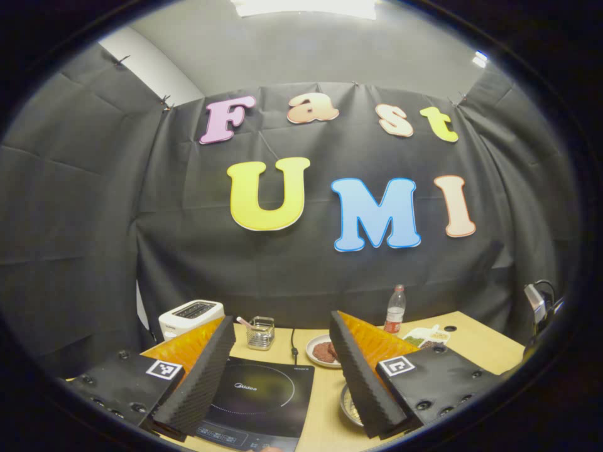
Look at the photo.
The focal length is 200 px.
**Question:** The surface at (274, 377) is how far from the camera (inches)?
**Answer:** About 13.1 in from the camera.

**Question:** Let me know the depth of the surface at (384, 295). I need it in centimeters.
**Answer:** Roughly 69.5 cm from the viewpoint.

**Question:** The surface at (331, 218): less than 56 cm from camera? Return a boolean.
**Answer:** False

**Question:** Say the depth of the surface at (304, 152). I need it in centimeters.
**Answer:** 80.9 cm or so.

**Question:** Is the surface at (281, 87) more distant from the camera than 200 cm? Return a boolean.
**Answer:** False

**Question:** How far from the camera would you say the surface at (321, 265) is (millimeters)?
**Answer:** 745 mm, roughly.

